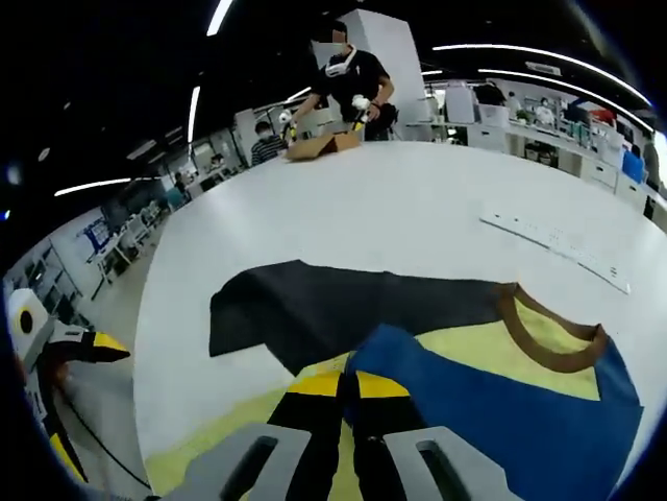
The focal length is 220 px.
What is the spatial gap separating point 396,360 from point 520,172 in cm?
63.3

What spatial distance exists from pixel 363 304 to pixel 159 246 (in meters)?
0.80

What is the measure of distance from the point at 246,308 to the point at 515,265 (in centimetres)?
32.7

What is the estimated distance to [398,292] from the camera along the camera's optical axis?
218 millimetres

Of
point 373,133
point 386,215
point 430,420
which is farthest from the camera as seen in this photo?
point 373,133

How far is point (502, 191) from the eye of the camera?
0.35 m

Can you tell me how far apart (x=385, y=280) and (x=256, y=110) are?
5668 millimetres

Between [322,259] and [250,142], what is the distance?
527.8 cm

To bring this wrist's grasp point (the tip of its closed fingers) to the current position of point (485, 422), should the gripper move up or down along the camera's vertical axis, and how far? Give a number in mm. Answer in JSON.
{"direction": "down", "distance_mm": 48}

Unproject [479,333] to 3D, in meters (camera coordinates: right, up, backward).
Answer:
(0.116, -0.054, -0.158)

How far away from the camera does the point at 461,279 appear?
21.4 cm

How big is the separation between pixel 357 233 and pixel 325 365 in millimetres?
213

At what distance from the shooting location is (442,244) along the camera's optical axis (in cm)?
26.5

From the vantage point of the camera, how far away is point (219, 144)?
3.97 meters

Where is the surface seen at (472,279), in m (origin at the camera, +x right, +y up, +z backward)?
(0.136, -0.010, -0.206)

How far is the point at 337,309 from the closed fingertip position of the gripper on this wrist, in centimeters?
9.1

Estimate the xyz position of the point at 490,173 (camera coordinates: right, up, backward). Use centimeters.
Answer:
(37.4, 24.6, -43.7)

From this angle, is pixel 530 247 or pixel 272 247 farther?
pixel 272 247

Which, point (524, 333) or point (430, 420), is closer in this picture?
point (430, 420)

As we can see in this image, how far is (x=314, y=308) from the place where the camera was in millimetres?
217

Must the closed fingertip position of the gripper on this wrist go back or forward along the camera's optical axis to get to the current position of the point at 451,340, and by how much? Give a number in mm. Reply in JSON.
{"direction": "forward", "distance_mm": 33}

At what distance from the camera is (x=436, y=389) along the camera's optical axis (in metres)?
0.13

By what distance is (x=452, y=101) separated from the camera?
143.5 centimetres

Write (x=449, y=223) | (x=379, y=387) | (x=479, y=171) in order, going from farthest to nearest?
(x=479, y=171) > (x=449, y=223) > (x=379, y=387)

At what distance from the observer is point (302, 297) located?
0.23 m

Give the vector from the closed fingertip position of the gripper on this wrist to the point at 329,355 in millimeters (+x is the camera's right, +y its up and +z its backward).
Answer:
(-23, -16, -48)

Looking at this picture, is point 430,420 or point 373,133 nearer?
point 430,420
